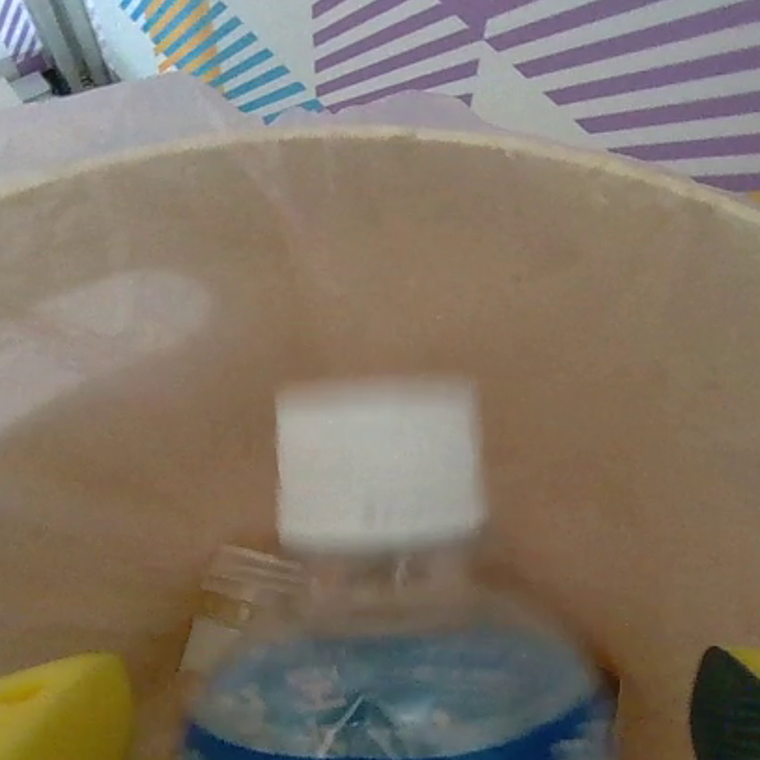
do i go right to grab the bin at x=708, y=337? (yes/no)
Yes.
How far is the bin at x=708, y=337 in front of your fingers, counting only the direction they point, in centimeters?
6.4 cm.
